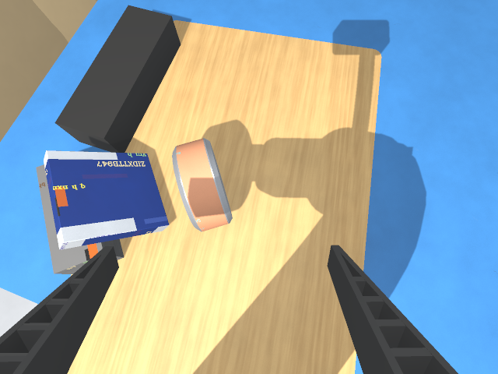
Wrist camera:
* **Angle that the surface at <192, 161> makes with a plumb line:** 81 degrees
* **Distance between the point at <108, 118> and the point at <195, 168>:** 13.6 cm
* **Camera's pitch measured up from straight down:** 18 degrees
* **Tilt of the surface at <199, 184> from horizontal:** 19 degrees
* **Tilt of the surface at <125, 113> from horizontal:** 90 degrees
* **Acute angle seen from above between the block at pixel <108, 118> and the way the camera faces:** 23 degrees
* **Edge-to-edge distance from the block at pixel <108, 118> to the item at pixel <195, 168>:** 7.9 cm
